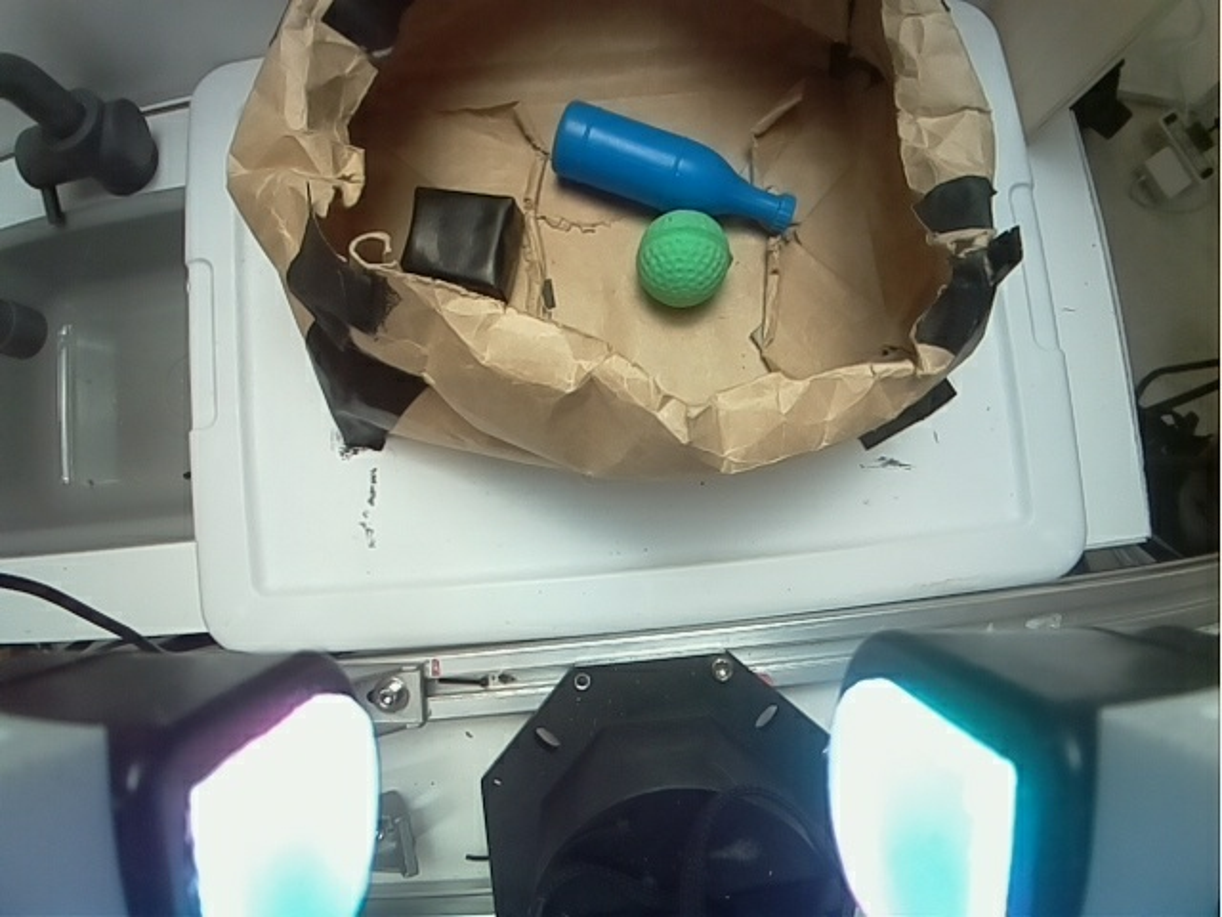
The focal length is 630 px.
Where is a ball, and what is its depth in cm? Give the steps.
Position in the image: (684, 258)
Opposite edges: (684, 211), (684, 308)
Span in pixels = 308 - 211 = 97 px
True span ≈ 4.0 cm
Distance = focal length × true span / span in pixels = 630 × 4.0 / 97 = 26.0 cm
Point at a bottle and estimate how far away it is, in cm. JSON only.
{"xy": [661, 167], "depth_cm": 27.2}
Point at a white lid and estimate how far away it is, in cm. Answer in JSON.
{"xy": [571, 554], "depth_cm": 28.6}
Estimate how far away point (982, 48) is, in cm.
28.5
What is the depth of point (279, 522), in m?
0.29
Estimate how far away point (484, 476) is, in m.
0.29
